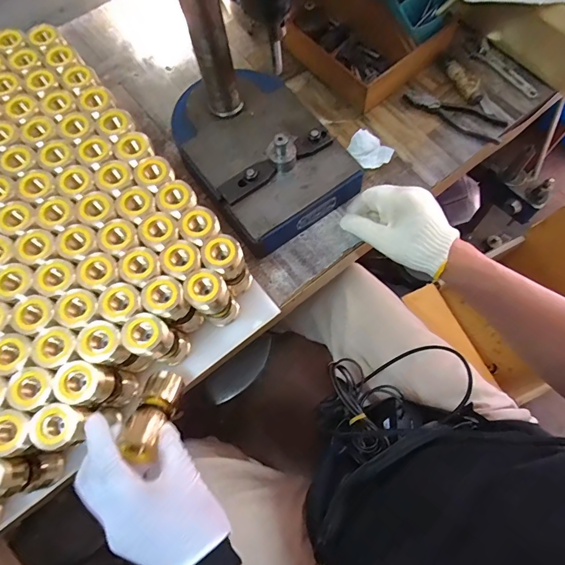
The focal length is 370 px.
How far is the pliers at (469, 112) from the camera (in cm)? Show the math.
Edge pixels: (402, 97), (498, 139)
Real size parallel to the image plane ≈ 15.5 cm
Apparent size = √((498 − 402)² + (139 − 97)²) = 105 px
Depth = focal length × real size ÷ apparent size = 370 × 15.5 ÷ 105 = 54.6 cm
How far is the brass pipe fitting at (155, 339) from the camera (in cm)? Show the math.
Edge pixels: (123, 325), (187, 355)
Real size parallel to the image plane ≈ 7.7 cm
Apparent size = √((187 − 123)² + (355 − 325)²) = 71 px
Depth = focal length × real size ÷ apparent size = 370 × 7.7 ÷ 71 = 40.1 cm
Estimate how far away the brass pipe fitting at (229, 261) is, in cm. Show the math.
Edge pixels: (207, 241), (250, 285)
Real size parallel to the image plane ≈ 7.2 cm
Apparent size = √((250 − 207)² + (285 − 241)²) = 62 px
Depth = focal length × real size ÷ apparent size = 370 × 7.2 ÷ 62 = 43.0 cm
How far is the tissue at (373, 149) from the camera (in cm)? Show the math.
Edge pixels: (352, 136), (388, 162)
Real size parallel to the image plane ≈ 6.4 cm
Apparent size = √((388 − 352)² + (162 − 136)²) = 44 px
Depth = focal length × real size ÷ apparent size = 370 × 6.4 ÷ 44 = 53.8 cm
